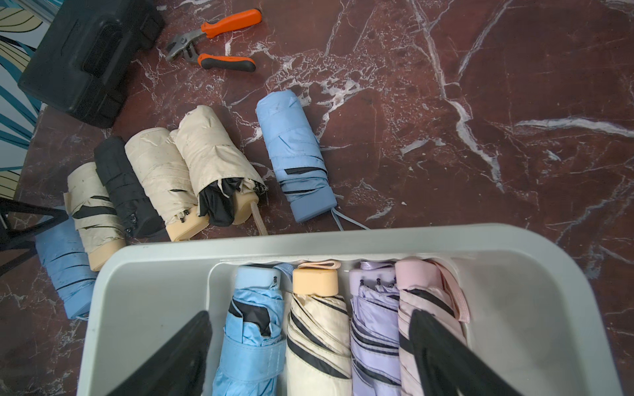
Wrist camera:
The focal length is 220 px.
How far are the tips of the gripper jaws from the white storage box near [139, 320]?
Answer:
0.174 meters
